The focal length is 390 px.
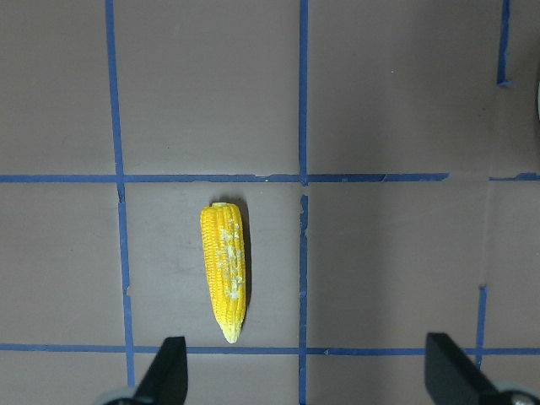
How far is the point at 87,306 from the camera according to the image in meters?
0.537

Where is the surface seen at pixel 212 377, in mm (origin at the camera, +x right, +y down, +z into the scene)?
(-84, 243, 549)

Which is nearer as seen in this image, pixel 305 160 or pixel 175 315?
pixel 305 160

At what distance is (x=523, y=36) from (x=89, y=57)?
1.748 feet

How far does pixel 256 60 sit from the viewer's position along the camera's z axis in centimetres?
48.3

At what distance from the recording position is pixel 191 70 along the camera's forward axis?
48.7 centimetres

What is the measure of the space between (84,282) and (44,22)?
0.337 metres

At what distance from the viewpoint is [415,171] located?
49.9 centimetres

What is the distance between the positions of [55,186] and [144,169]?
0.399 feet

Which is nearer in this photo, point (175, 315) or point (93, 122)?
point (93, 122)

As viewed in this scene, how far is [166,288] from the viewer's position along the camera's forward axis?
531 millimetres

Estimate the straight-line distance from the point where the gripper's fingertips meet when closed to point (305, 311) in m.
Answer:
0.382

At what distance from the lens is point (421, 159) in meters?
0.496

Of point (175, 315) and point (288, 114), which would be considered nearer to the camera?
point (288, 114)

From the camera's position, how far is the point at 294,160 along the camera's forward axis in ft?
1.643

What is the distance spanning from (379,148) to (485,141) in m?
0.133

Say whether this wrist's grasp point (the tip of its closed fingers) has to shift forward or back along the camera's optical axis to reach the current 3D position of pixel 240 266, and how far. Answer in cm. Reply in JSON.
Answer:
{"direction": "forward", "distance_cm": 32.4}

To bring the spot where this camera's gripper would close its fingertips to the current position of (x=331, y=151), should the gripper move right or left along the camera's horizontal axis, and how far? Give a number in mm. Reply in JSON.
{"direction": "right", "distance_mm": 62}

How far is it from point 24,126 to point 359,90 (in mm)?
429

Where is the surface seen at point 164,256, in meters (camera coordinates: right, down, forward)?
(-0.145, 0.071, 0.525)

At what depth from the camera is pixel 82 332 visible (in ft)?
1.782

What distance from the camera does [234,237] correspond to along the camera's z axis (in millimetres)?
475

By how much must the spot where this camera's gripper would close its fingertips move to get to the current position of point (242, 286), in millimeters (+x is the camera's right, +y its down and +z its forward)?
(-50, 46, 329)

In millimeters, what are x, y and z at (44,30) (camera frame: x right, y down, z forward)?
(-284, -216, 484)

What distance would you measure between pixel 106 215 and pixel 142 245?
2.37 inches
